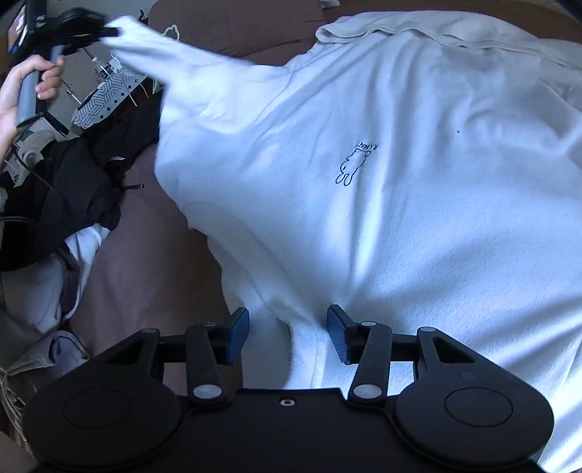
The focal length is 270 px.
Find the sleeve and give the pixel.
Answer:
(188,66)

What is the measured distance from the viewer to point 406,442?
39 millimetres

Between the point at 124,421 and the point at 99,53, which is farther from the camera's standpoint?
the point at 99,53

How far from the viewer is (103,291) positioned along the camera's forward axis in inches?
11.83

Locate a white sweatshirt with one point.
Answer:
(382,218)

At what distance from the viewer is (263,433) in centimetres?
4.5

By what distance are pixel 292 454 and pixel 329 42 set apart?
0.431 meters

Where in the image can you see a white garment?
(81,250)

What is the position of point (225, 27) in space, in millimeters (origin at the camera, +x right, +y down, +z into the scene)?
(-124, -489, 429)

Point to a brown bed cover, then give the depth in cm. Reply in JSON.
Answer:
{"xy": [146, 277], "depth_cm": 27.4}

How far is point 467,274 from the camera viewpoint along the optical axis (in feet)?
0.397

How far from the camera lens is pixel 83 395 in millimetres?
45

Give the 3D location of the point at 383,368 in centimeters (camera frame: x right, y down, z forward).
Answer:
(2.8, 3.2, 6.6)

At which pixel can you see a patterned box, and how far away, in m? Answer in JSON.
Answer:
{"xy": [106, 98], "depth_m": 0.857}

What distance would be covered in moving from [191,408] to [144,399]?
0.037 ft

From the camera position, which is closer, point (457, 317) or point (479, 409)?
point (479, 409)

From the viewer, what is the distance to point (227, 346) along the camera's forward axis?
0.096 metres

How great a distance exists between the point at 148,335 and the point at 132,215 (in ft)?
1.058

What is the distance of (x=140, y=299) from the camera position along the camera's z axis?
10.36 inches

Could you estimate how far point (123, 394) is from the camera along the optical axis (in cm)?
5.0

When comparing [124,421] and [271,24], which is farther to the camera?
[271,24]

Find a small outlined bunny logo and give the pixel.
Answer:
(355, 163)

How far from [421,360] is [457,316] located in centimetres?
6.0
